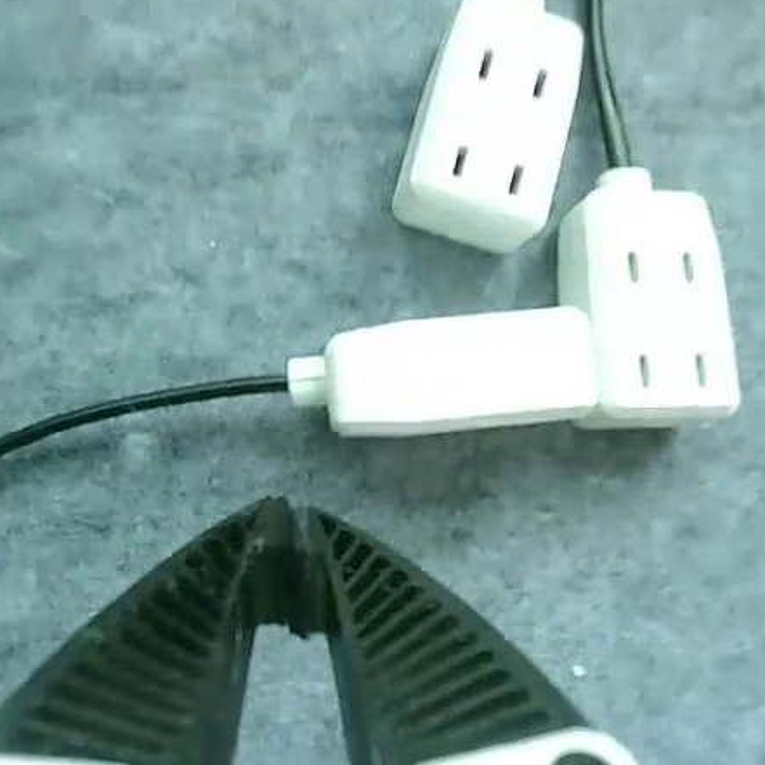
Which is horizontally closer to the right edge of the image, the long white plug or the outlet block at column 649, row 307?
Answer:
the outlet block
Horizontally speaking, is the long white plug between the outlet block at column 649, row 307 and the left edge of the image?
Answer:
yes
